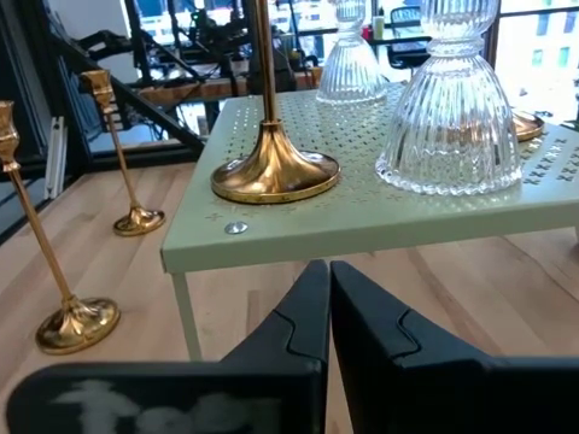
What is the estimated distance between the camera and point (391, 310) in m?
0.07

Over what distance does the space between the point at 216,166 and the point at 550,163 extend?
0.18m

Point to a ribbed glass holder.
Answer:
[452,133]

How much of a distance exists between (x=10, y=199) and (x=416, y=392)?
773 millimetres

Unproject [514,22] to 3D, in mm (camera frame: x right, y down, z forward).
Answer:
(2069, -1791, 3524)

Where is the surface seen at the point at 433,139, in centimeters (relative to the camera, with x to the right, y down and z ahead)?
(6.2, -3.3, 16.7)

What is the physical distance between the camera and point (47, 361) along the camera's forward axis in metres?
0.32

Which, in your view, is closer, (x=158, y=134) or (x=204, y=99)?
(x=158, y=134)

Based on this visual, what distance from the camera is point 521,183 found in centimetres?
17.3

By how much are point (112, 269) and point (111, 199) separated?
21.5 centimetres

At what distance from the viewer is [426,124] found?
16.9 cm

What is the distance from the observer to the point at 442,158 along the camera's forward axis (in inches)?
6.55

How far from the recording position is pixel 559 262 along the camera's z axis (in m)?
0.36

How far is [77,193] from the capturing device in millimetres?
652

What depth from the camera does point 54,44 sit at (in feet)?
2.10

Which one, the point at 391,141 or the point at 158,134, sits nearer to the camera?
the point at 391,141

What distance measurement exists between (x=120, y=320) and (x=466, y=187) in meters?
0.31

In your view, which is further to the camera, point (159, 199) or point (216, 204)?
point (159, 199)
